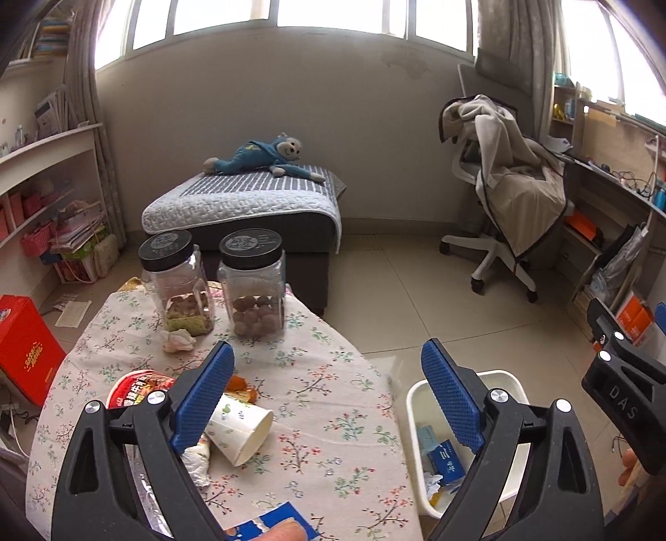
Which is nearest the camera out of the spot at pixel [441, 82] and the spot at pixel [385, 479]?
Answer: spot at pixel [385, 479]
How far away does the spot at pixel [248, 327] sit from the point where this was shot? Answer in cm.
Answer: 38.8
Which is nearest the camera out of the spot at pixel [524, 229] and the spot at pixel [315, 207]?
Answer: spot at pixel [315, 207]
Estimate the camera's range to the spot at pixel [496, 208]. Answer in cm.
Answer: 71.5
